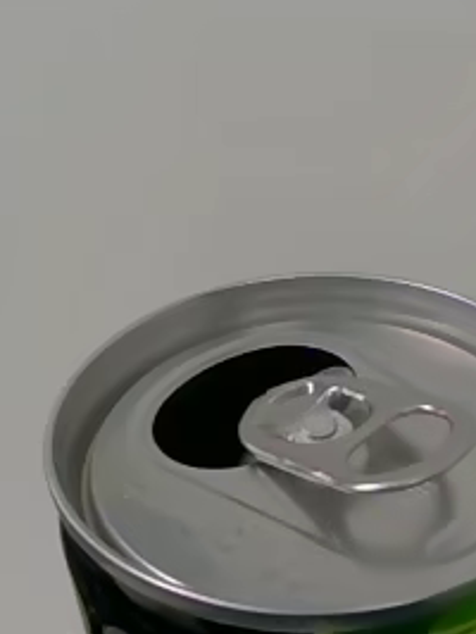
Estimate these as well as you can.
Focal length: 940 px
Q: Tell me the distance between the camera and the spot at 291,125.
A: 28.8 centimeters
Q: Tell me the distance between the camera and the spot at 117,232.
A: 35.4 centimeters
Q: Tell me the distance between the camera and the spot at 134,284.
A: 35.6 centimeters
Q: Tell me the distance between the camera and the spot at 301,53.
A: 27.8 centimeters
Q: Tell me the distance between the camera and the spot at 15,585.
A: 49.7 centimeters
